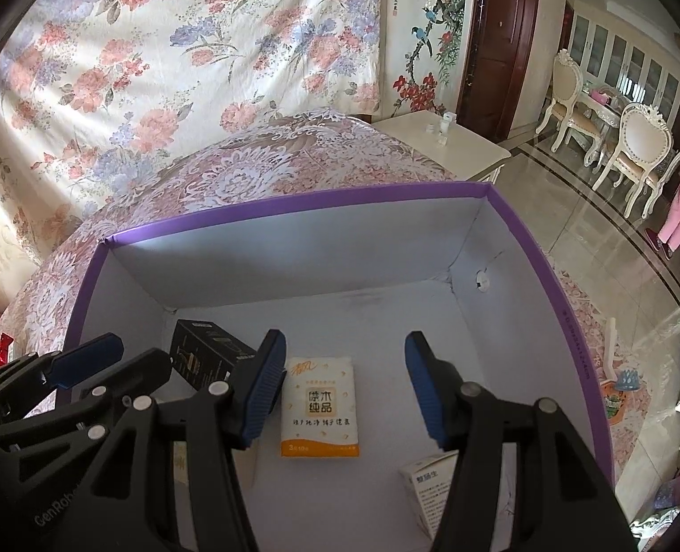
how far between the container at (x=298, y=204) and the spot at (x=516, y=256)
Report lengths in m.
0.144 meters.
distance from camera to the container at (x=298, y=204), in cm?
16.3 centimeters.
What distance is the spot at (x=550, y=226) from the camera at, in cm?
133.8 centimeters.
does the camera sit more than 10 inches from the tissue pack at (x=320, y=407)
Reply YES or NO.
NO.
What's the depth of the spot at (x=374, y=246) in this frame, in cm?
20.2 centimeters.
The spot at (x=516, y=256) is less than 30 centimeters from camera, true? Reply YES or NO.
YES.
